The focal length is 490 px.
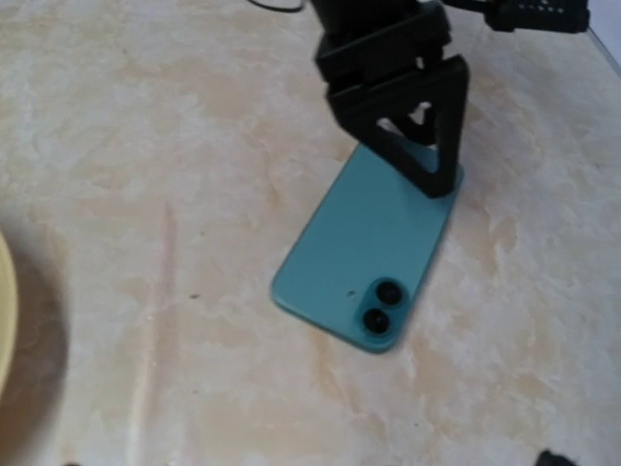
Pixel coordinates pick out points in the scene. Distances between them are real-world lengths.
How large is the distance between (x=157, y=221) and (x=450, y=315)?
6.78 inches

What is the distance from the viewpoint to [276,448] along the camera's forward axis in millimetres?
215

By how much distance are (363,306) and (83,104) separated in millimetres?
237

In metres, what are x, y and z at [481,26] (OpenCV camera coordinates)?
(0.166, -0.195, 0.433)

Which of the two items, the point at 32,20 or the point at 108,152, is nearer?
the point at 108,152

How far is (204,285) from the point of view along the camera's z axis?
0.258 m

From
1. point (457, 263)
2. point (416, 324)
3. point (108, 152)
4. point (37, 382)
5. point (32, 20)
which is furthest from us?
point (32, 20)

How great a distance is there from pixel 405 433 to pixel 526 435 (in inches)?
2.54

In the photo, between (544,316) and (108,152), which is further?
(108,152)

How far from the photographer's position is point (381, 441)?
221mm

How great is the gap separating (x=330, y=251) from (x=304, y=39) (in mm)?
207

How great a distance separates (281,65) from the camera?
1.204 ft

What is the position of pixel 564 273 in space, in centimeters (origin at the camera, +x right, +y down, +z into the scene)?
(16.0, 2.5, 28.5)

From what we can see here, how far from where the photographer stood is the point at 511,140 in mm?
347

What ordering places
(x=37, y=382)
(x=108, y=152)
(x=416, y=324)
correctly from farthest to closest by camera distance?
1. (x=108, y=152)
2. (x=416, y=324)
3. (x=37, y=382)

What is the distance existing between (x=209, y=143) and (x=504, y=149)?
0.207m

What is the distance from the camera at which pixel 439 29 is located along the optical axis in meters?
0.209

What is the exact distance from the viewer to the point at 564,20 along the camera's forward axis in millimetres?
223

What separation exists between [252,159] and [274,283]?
9.1cm

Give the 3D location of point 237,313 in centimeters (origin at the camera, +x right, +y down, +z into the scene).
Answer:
(-3.5, 4.1, 25.1)

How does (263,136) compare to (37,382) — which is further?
(263,136)

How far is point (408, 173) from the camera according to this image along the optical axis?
0.260 metres

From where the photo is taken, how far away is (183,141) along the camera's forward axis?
1.029 feet
